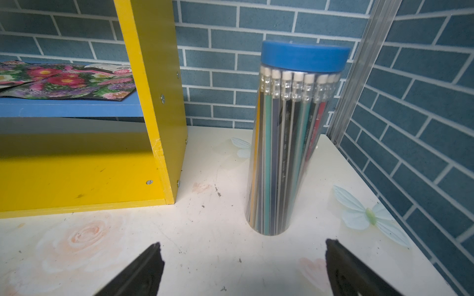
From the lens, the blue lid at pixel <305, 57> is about 4.4 inches away.
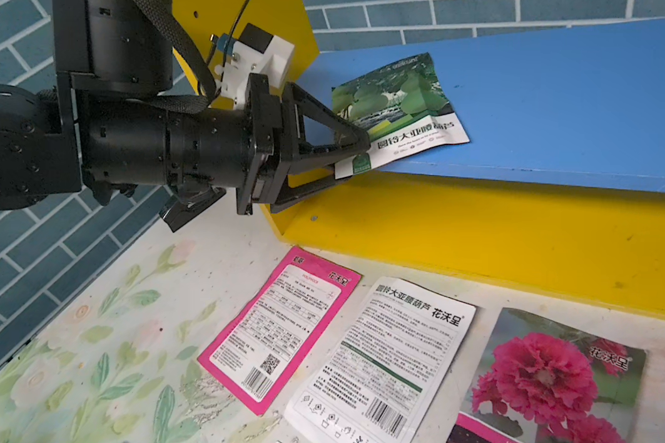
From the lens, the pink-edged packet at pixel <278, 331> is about 18.4 inches away.
